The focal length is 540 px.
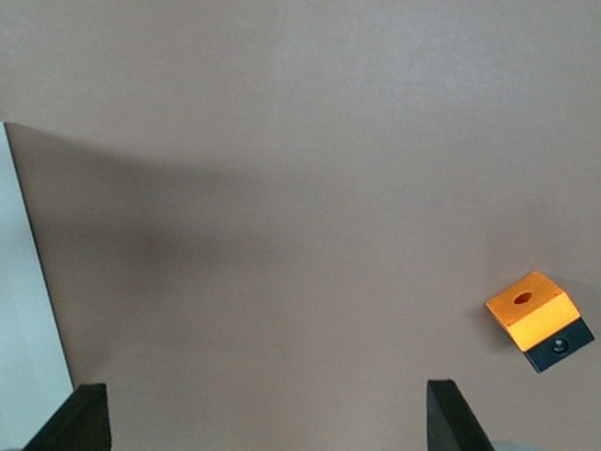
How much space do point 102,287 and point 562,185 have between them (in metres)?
0.546

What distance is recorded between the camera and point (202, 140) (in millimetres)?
606

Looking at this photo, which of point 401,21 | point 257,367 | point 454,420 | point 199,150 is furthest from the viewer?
point 257,367

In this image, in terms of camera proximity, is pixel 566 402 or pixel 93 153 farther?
pixel 566 402

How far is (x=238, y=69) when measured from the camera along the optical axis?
58.6cm

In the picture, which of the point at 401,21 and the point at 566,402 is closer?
the point at 401,21

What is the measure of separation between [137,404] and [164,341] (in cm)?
9.3

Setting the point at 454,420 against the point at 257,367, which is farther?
the point at 257,367

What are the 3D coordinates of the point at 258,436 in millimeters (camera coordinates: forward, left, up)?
(694, 53, -264)

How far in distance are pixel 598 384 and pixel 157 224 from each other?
22.24 inches

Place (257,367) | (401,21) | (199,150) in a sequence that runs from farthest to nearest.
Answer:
(257,367)
(199,150)
(401,21)

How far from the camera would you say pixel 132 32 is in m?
0.579

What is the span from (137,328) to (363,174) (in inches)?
12.88

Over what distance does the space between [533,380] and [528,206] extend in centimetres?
21.7

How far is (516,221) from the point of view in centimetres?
62.0

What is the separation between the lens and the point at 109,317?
2.162 feet

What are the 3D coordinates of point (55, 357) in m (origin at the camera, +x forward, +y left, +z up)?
(0.644, 0.288, -0.155)

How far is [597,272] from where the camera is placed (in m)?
0.631

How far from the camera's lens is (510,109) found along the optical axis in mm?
590

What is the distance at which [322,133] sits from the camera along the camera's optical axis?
602mm

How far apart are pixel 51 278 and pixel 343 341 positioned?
1.171 feet

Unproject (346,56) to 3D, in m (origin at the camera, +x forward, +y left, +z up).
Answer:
(0.581, -0.050, 0.184)

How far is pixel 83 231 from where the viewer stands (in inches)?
24.95
